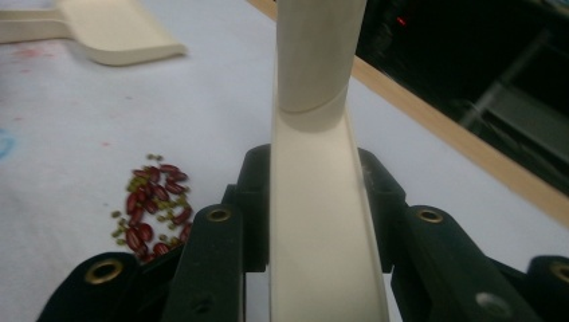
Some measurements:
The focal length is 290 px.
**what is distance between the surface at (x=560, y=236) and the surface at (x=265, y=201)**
355 mm

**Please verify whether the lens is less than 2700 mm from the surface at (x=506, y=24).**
Yes

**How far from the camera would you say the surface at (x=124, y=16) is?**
377 mm

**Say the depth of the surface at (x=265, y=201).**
82 mm

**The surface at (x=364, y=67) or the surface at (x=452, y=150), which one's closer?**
The surface at (x=452, y=150)

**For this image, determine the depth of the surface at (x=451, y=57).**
1539 mm

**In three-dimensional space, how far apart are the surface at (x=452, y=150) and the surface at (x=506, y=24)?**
1384 mm

